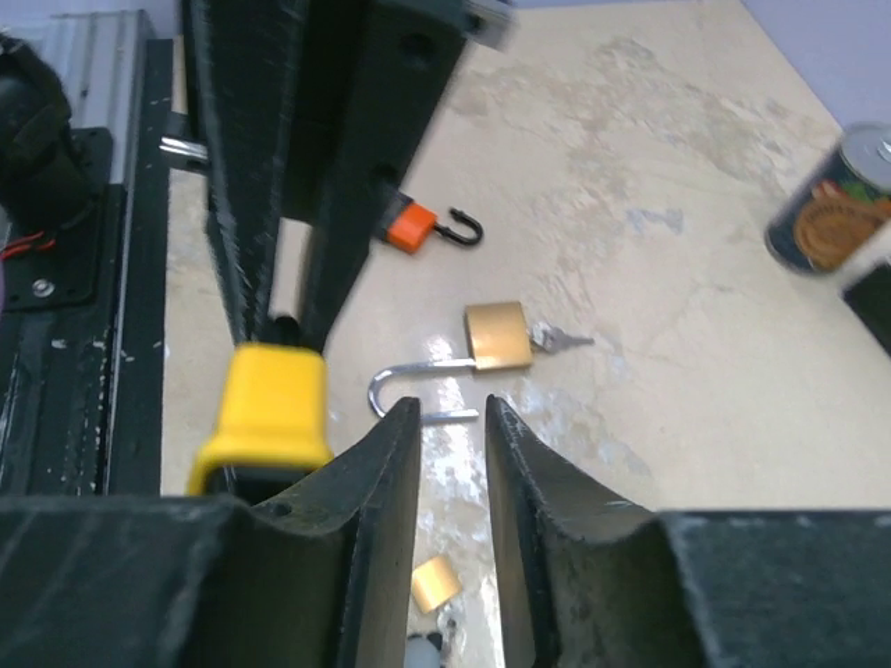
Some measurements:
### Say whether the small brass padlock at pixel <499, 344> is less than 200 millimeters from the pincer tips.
No.

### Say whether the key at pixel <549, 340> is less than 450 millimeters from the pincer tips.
Yes.

